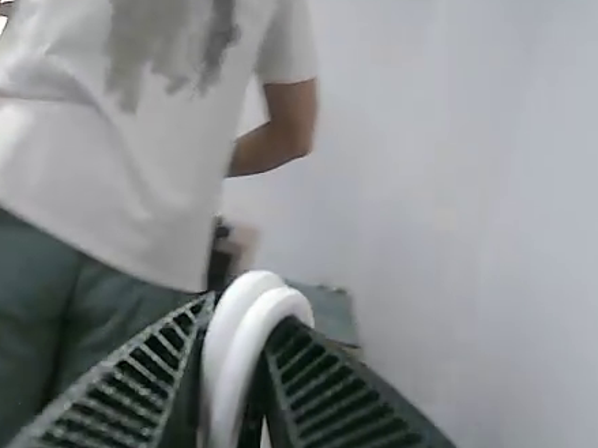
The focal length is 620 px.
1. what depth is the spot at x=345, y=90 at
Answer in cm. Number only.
173.9
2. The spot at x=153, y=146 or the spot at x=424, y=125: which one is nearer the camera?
spot at x=153, y=146
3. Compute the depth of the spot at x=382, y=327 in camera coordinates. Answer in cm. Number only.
168.2
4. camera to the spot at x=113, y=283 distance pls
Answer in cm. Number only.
72.8
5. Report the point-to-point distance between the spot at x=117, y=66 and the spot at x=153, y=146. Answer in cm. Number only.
10.1
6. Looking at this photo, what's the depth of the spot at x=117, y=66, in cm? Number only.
69.0
